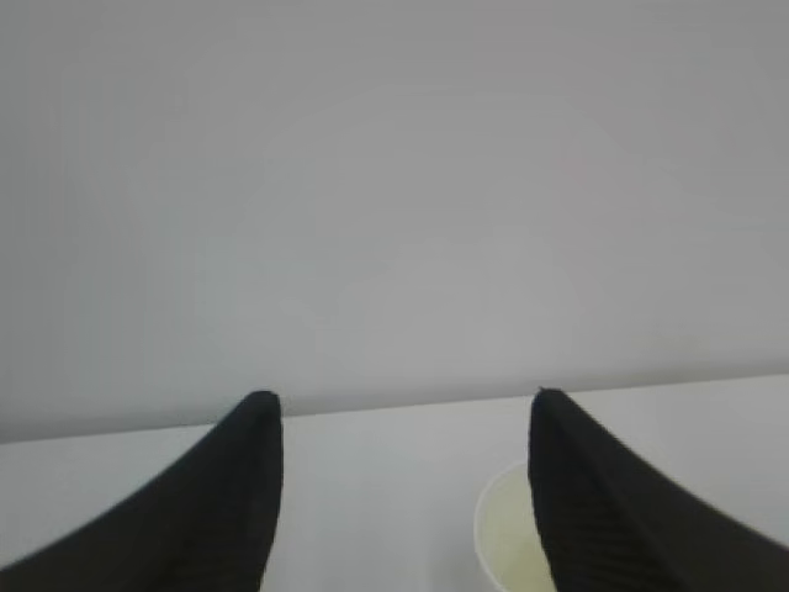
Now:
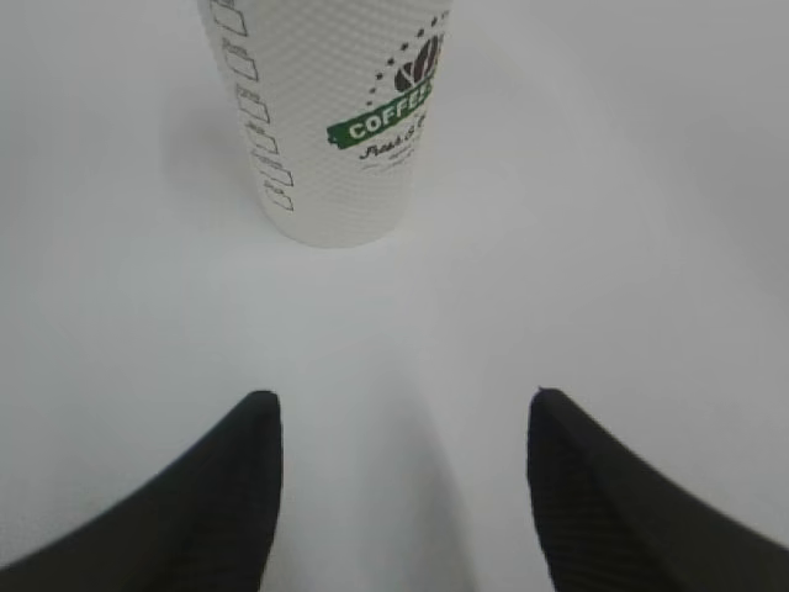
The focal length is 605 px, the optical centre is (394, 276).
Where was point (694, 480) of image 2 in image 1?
out of view
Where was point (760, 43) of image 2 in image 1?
out of view
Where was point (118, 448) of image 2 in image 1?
out of view
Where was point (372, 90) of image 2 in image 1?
out of view
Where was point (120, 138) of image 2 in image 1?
[402, 570]
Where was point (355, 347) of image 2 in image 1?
out of view
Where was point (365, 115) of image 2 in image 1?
out of view
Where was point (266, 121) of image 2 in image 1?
out of view
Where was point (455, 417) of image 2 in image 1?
out of view
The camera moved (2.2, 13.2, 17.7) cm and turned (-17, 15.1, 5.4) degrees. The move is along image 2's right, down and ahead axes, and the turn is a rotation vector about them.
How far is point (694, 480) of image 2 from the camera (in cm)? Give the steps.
Match in image 1: out of view, so can't triangulate
Estimated depth ≈ 17.4 cm
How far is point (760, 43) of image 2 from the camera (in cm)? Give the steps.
Match in image 1: out of view, so can't triangulate
Estimated depth ≈ 34.0 cm
